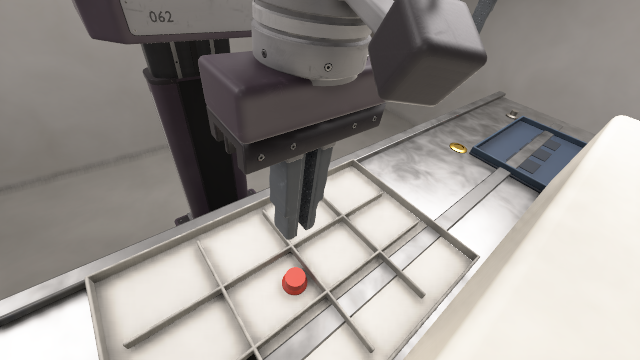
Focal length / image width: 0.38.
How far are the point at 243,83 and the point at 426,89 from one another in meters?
0.07

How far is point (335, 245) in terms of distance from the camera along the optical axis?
41.7 cm

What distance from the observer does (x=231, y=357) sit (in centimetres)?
29.0

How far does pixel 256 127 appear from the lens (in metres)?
0.12

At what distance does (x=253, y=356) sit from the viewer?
0.29 metres

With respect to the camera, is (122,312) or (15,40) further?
(15,40)

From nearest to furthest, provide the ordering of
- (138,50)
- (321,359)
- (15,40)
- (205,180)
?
1. (321,359)
2. (205,180)
3. (15,40)
4. (138,50)

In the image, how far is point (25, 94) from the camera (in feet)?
4.18

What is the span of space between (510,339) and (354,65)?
18.0 centimetres

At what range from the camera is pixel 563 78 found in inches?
65.39

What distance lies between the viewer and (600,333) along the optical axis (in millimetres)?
159

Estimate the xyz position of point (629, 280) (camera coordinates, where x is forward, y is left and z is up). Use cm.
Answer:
(19.2, -23.4, -7.6)

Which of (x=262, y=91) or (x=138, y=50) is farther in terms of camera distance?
(x=138, y=50)

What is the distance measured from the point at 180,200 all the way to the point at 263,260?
1.38 m

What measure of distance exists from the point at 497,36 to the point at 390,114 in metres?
1.09

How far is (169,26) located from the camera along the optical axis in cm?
43.3

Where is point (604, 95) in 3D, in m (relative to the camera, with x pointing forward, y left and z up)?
(1.550, -1.732, 0.514)

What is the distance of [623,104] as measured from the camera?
59.24 inches

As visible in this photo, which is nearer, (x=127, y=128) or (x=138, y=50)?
(x=138, y=50)

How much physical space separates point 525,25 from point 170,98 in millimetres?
2212

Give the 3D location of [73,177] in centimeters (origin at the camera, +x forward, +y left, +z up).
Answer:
(156.7, 151.7, 1.5)

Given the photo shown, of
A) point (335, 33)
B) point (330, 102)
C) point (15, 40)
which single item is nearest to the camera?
point (335, 33)

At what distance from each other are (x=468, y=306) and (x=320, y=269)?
0.737 feet
